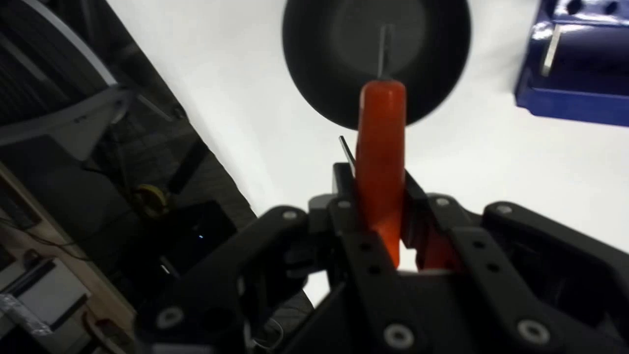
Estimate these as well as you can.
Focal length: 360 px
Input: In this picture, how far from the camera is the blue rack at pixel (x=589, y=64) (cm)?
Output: Looking through the camera, the blue rack at pixel (x=589, y=64) is about 33.9 cm away.
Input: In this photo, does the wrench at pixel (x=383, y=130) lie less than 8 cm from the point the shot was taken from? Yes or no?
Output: no
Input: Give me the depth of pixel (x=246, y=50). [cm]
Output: From the viewpoint of this photo, pixel (x=246, y=50) is 47.6 cm away.
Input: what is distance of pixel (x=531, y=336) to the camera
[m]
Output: From the viewpoint of this photo, pixel (x=531, y=336) is 0.069 m away.
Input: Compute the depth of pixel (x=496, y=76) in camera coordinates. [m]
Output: The distance from the camera to pixel (x=496, y=76) is 0.379 m.
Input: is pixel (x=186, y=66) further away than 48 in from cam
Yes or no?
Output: no
